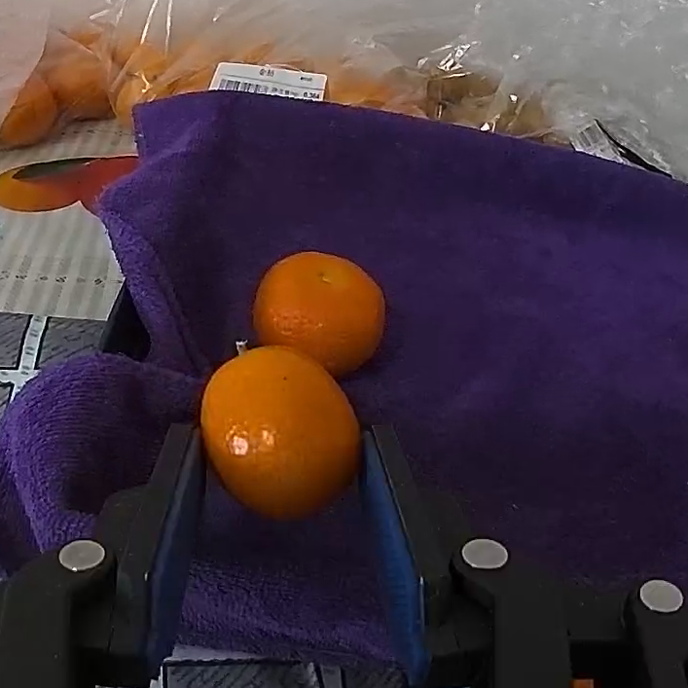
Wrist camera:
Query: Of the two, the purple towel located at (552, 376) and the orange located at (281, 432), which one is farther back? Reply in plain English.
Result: Between the purple towel located at (552, 376) and the orange located at (281, 432), the more distant from the lens is the purple towel.
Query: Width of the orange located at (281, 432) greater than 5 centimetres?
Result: no
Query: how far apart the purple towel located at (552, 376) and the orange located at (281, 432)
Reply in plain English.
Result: A straight line from the purple towel located at (552, 376) to the orange located at (281, 432) would be 12.6 centimetres long.
